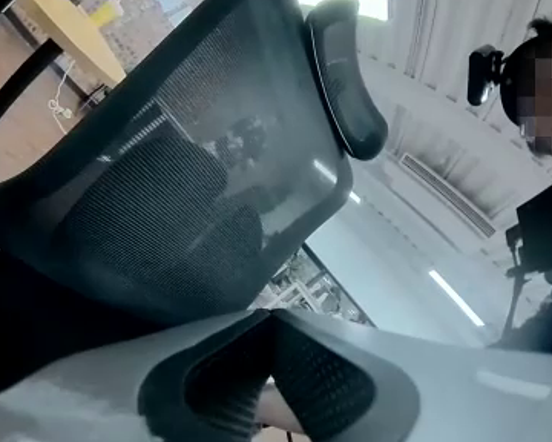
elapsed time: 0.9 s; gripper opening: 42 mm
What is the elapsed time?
0.9 s
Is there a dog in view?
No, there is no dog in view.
Work out how much farther the spot at pixel 445,326 lies from the camera than the backrest at 180,191 does. Report lengths in meters. Reply in plain English.
It's 3.211 meters farther away.
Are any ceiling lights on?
Yes, they are lit.
What's the depth to the spot at pixel 307,266 in meters? Reply in plain English.
Close to 4.242 meters.
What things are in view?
A dark mesh office chair with a headrest, part of a person, a white ceiling with lights, a yellowish surface, a white cable and the gripper's dark fingers.
